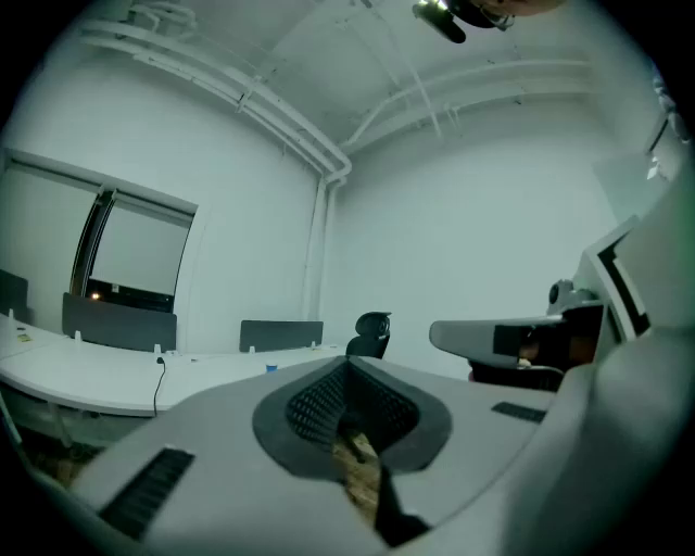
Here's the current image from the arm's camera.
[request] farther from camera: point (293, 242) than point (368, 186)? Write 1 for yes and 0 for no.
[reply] 0
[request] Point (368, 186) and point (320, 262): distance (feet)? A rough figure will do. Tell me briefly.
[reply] Point (320, 262) lies at a distance from point (368, 186) of about 4ft.
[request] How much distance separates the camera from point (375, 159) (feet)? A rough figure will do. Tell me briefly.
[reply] The distance between the lens and point (375, 159) is 6ft.
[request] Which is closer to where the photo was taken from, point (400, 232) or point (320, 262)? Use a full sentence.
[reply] For point (400, 232) versus point (320, 262), closer to the camera is point (400, 232).
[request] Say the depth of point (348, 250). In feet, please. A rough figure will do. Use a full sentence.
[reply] Seen from the camera, point (348, 250) lies at a depth of 6ft.
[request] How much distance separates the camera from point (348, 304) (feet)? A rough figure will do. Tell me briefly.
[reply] The picture puts point (348, 304) at a depth of 6ft.
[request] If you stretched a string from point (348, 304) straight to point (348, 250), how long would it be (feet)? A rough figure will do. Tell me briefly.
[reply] The estimated distance from point (348, 250) to point (348, 304) is 2ft.
